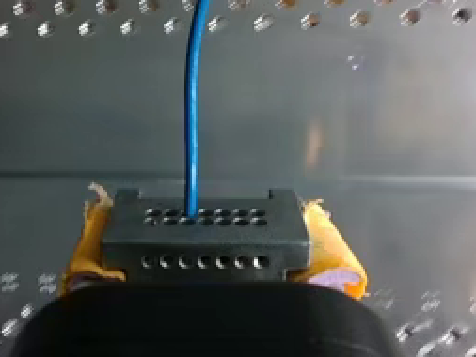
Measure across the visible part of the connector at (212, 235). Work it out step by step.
Physical size ≈ 4.0 cm
Endpoints: (104, 235), (307, 235)
Size in the image = 307 − 104 = 203 px
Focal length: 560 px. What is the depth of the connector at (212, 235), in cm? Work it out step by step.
Distance from the camera = focal length × physical size ÷ size in the image = 560 × 4.0 ÷ 203 = 11.0 cm
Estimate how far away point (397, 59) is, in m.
0.238
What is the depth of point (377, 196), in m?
0.247
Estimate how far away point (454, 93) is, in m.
0.236
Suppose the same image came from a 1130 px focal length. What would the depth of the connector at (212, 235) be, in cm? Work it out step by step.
Distance from the camera = focal length × physical size ÷ size in the image = 1130 × 4.0 ÷ 203 = 22.3 cm
